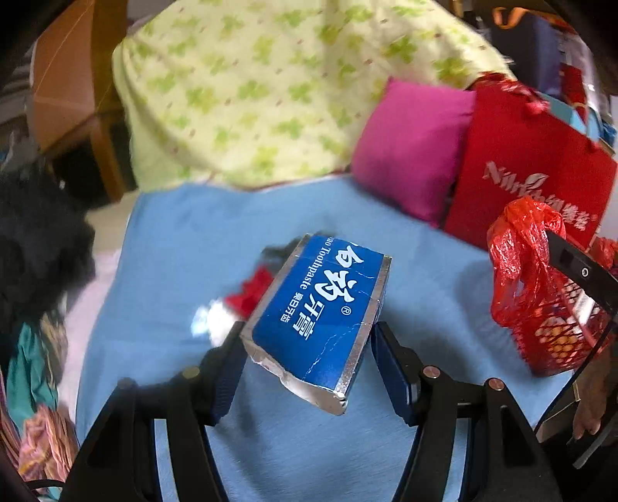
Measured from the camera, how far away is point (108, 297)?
14.68 inches

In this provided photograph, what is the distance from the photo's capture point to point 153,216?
20.47 inches

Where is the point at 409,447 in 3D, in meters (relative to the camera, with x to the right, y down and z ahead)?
(0.108, 0.195, 0.182)

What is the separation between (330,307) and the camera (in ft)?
0.37

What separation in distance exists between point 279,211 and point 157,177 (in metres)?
0.67

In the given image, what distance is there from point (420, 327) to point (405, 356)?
0.24m

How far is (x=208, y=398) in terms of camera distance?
67mm

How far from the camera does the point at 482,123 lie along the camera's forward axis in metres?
0.27

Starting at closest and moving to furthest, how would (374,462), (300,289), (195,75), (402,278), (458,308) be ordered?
1. (300,289)
2. (374,462)
3. (458,308)
4. (402,278)
5. (195,75)

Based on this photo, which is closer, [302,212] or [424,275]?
[424,275]

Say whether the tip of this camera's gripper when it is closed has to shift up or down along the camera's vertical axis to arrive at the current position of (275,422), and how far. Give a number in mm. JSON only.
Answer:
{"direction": "down", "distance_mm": 139}

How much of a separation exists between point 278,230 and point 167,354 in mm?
332

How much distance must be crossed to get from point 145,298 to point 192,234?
8.11 inches

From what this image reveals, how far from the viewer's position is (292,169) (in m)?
0.79

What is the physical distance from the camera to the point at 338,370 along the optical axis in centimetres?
9.2

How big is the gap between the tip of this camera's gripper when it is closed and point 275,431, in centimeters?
17.2

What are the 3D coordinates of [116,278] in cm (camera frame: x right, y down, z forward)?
(-44.5, 3.0, 41.9)

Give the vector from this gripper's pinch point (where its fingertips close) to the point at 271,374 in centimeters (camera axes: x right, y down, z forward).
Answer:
(-4.5, 9.8, 13.5)

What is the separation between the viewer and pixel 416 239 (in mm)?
449

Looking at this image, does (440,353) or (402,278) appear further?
(402,278)

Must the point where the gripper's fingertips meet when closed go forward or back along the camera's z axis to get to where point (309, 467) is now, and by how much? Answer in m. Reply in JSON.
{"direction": "forward", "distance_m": 0.049}

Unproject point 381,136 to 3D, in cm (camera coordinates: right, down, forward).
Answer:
(18.8, -33.4, 53.2)

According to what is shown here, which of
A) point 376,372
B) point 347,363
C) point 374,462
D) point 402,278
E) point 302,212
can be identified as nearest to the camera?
point 347,363

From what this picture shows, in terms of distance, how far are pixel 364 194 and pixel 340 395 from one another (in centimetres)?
60.6

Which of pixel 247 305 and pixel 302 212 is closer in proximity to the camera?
pixel 247 305

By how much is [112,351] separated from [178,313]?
0.484ft

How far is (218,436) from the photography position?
0.20 meters
